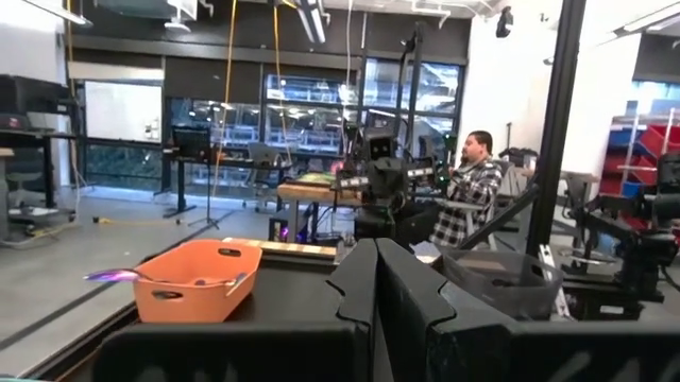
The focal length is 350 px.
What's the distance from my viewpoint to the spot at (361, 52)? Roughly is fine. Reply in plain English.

Close to 4.7 m.

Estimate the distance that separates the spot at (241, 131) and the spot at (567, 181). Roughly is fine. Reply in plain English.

Approximately 4.0 m.

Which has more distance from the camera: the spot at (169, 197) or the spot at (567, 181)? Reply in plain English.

The spot at (169, 197), I'd say.

